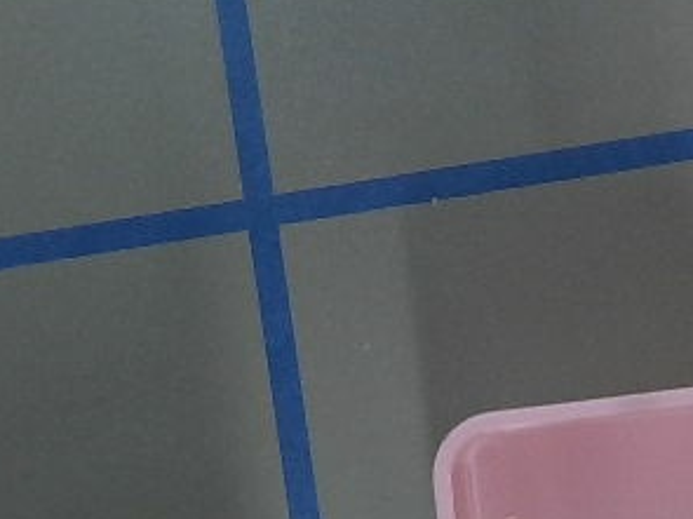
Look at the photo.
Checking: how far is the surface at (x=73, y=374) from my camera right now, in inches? 14.3 inches, roughly.
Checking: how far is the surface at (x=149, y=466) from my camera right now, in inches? 14.1 inches, roughly.
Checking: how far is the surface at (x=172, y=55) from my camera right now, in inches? 14.6 inches, roughly.
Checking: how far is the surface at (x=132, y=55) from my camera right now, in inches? 14.6 inches, roughly.
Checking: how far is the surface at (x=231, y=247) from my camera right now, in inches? 14.3 inches, roughly.
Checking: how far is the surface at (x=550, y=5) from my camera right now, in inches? 14.2 inches, roughly.
